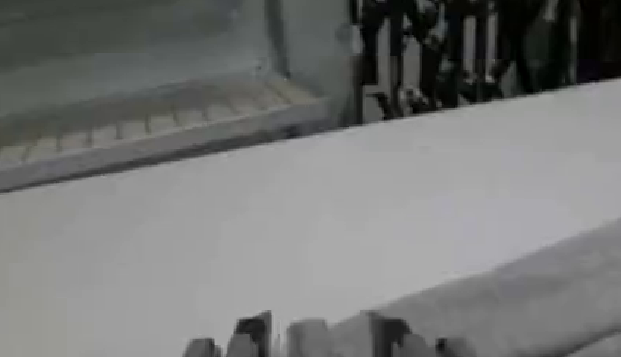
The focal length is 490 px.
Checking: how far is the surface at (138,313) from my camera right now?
328 mm
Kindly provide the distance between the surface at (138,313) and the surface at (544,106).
567 mm
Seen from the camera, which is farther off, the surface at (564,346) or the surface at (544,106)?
The surface at (544,106)
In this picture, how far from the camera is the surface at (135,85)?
1233 mm
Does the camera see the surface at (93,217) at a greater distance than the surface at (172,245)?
Yes
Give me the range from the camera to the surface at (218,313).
321 mm
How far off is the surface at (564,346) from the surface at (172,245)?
299 mm
